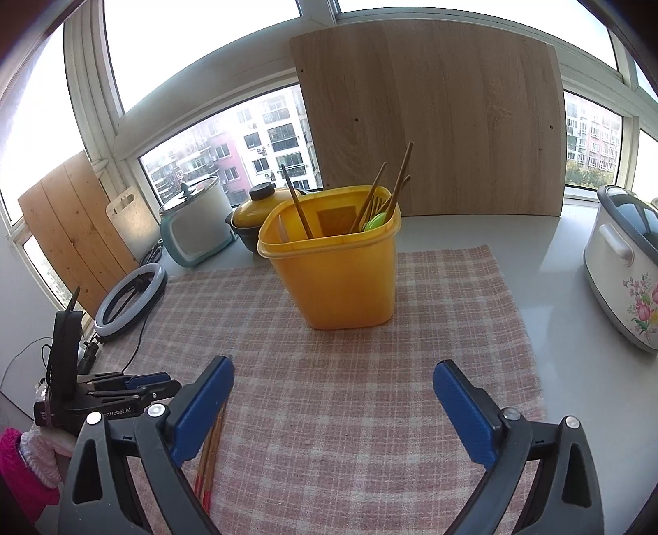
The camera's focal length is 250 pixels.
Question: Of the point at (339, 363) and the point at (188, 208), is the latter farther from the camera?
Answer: yes

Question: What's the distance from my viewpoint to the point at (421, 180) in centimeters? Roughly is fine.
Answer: 44 centimeters

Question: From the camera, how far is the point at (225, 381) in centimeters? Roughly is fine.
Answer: 10 centimeters

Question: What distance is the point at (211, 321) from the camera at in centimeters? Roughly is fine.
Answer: 38 centimeters

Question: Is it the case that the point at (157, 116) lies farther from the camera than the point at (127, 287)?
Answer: no

